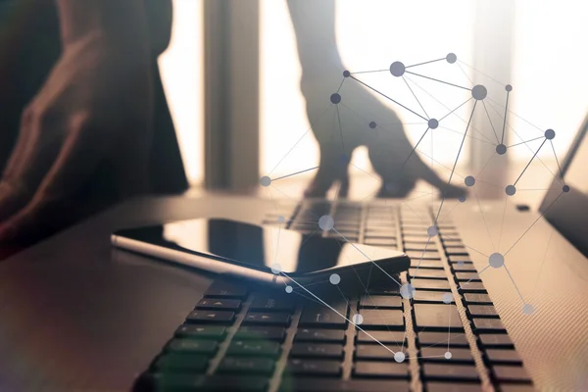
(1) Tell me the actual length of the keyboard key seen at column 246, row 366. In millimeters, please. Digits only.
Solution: 15
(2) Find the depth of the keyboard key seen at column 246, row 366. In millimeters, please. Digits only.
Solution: 256
